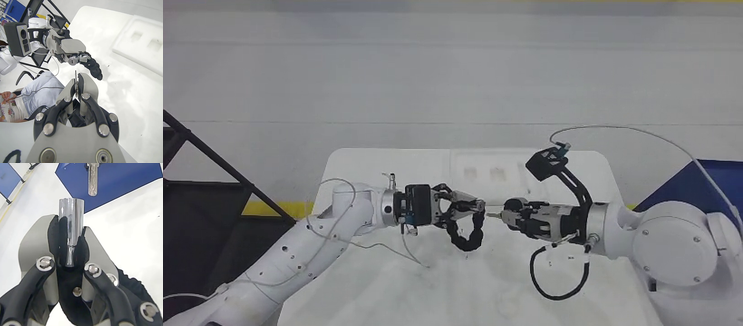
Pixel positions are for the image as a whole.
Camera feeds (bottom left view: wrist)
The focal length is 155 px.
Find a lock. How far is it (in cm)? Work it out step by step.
Location: (70, 226)
Opposite edges: (68, 266), (71, 198)
Size in pixels = √((71 - 68)² + (266 - 198)²) = 68 px
Real size ≈ 5.1 cm
Distance from the camera = focal length × real size / size in pixels = 155 × 5.1 / 68 = 11.6 cm
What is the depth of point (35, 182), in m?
4.45
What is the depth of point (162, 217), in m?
0.47
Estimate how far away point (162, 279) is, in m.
0.35
